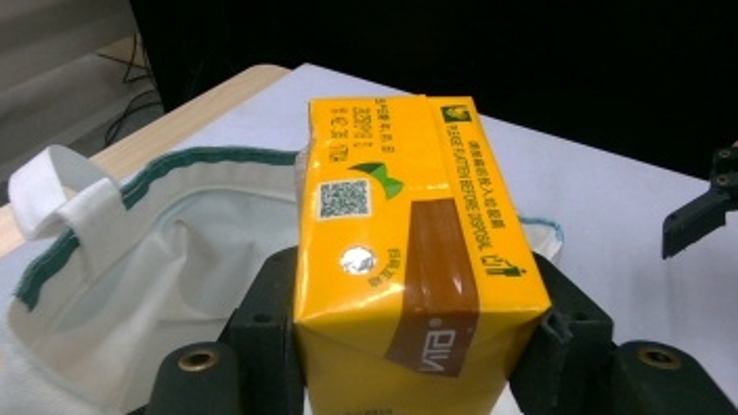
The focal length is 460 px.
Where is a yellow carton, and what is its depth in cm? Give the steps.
Location: (422, 300)
Opposite edges: (296, 297), (543, 290)
Apparent size = √((543 - 296)² + (297 - 290)²) = 247 px
True size ≈ 4.2 cm
Distance = focal length · true size / apparent size = 460 · 4.2 / 247 = 7.8 cm
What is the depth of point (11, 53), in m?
1.258
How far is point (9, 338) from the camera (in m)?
0.125
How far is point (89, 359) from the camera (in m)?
0.168
